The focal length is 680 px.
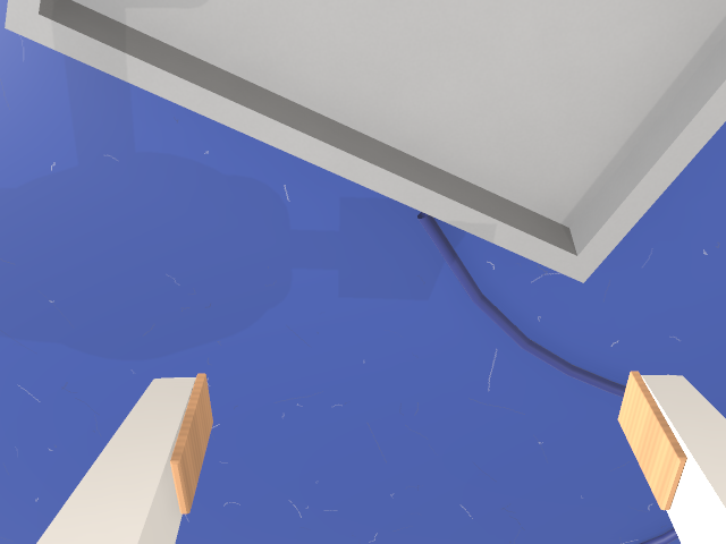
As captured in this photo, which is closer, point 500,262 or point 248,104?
point 248,104

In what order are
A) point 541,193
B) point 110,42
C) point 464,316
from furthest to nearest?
point 464,316
point 541,193
point 110,42

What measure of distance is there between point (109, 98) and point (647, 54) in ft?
0.441

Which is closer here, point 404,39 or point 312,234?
point 404,39

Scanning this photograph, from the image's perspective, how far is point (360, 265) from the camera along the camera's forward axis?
0.673 ft

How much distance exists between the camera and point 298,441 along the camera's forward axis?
0.259 metres

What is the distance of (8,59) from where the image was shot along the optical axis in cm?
17.4

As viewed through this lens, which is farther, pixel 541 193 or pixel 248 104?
pixel 541 193

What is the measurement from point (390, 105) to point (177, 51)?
54 mm

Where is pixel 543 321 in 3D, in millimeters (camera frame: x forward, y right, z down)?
(213, 57, 15)

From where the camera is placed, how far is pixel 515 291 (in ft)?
0.677

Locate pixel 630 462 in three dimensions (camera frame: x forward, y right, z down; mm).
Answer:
(251, 99, 71)

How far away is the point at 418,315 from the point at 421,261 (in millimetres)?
22

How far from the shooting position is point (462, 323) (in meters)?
0.216

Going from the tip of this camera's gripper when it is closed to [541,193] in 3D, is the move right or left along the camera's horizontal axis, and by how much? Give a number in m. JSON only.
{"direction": "right", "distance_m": 0.039}

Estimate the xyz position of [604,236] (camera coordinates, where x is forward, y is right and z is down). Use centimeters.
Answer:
(17.2, 6.1, -0.9)

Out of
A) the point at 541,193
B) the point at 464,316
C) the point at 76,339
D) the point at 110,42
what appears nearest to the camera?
the point at 110,42

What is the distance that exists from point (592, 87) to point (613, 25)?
15 millimetres

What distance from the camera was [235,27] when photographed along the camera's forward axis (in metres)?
0.161

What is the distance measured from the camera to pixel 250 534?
30.2cm

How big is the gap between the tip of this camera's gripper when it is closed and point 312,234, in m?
0.095

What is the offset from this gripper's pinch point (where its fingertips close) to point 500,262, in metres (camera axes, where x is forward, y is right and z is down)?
(0.087, 0.032, -0.024)

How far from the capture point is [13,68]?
0.575 ft

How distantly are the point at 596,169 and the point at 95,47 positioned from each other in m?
0.125

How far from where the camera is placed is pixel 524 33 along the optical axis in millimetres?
156

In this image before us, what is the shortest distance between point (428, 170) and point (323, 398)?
0.103m
